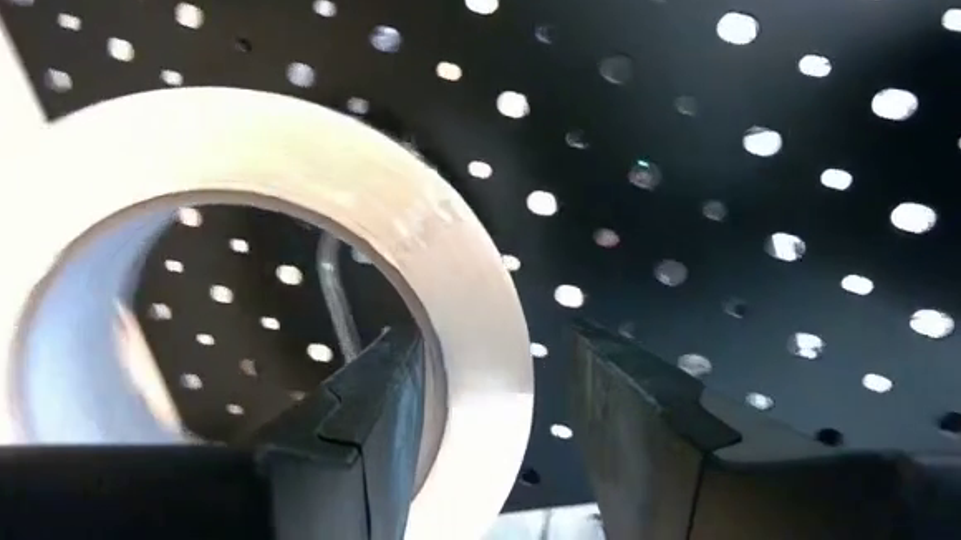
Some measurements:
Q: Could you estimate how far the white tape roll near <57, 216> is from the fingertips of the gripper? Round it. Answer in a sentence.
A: Distance from the claw tips to the white tape roll near <57, 216> is estimated at 0.08 meters.
